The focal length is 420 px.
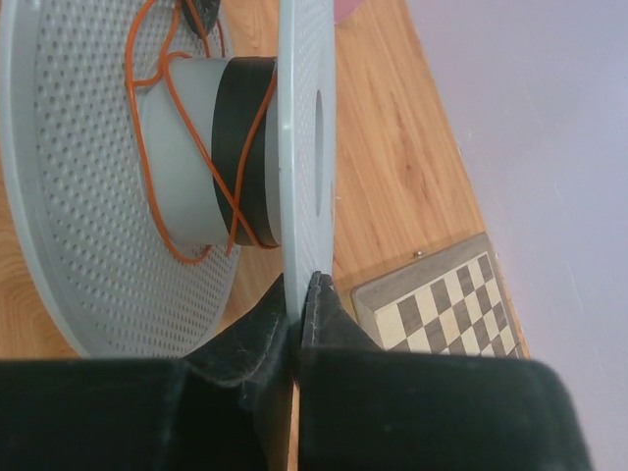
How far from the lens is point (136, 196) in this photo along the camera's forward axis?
0.532ft

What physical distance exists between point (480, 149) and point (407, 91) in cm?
13.7

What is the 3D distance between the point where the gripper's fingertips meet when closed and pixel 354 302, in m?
0.174

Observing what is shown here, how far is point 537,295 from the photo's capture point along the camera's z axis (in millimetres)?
577

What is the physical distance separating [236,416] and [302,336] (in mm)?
41

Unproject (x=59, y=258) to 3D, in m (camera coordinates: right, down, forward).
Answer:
(-0.076, 0.007, 0.125)

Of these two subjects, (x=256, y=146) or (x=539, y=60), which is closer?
(x=256, y=146)

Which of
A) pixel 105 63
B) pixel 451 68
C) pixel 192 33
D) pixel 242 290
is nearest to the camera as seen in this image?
pixel 105 63

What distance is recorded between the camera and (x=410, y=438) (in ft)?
0.099

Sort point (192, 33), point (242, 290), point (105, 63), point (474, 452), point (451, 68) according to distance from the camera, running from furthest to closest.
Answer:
point (451, 68) → point (242, 290) → point (192, 33) → point (105, 63) → point (474, 452)

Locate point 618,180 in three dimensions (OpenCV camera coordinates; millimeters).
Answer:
(353, -64, 483)

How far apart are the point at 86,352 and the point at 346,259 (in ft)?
0.809

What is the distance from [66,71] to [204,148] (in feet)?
0.172

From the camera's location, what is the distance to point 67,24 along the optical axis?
0.405 feet

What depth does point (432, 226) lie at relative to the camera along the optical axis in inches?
18.89

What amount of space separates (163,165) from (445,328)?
0.321 m

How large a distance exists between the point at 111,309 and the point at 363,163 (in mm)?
301

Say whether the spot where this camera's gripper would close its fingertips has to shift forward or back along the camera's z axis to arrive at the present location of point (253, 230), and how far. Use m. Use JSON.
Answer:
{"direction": "forward", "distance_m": 0.026}

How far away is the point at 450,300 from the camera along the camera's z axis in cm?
42.0

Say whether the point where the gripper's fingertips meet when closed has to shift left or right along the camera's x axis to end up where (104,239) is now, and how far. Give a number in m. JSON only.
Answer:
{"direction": "left", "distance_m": 0.067}

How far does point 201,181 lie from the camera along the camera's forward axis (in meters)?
0.169

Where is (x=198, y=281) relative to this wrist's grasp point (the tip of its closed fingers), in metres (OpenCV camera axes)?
(-0.052, 0.006, 0.062)

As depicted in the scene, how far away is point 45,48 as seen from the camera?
117mm

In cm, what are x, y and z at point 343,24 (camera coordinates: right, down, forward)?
(3.2, -22.2, 43.9)

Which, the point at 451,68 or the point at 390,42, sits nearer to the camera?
the point at 390,42

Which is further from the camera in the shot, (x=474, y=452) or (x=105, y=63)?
(x=105, y=63)

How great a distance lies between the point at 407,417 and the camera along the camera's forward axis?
0.031 metres
